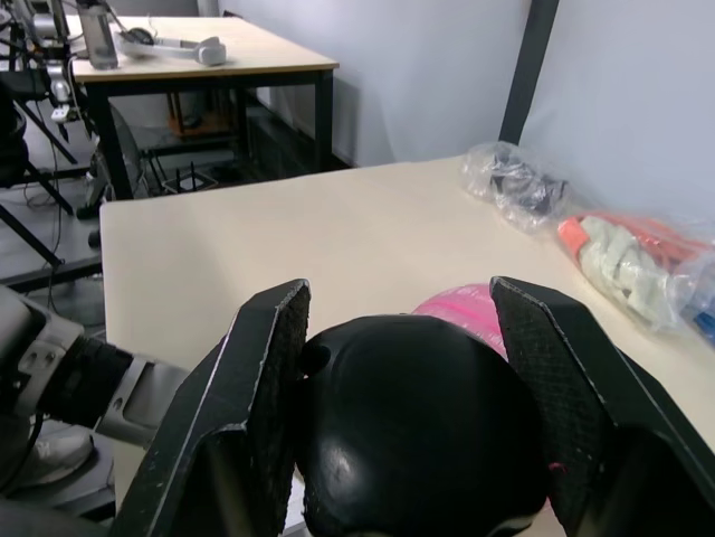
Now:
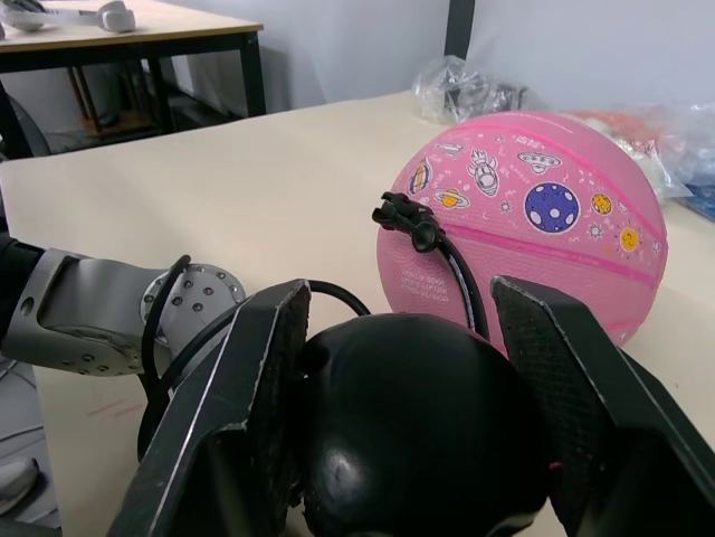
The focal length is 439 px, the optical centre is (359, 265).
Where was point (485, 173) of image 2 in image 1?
hidden
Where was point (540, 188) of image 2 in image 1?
hidden
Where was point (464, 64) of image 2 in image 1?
[513, 148]
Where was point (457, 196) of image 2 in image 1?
hidden
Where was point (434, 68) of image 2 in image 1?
[483, 151]
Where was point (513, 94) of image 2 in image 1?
[554, 187]
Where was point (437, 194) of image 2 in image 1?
hidden
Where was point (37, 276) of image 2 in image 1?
[130, 372]
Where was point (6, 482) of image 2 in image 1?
[67, 452]
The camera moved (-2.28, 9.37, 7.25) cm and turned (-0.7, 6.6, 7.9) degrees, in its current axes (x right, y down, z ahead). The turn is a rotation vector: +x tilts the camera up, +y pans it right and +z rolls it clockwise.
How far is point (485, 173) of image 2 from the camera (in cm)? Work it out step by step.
In image 1: hidden, so can't triangulate
Depth by eye ≈ 22.8 cm
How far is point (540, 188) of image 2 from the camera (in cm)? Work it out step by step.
In image 1: hidden, so can't triangulate
Depth by eye ≈ 21.6 cm
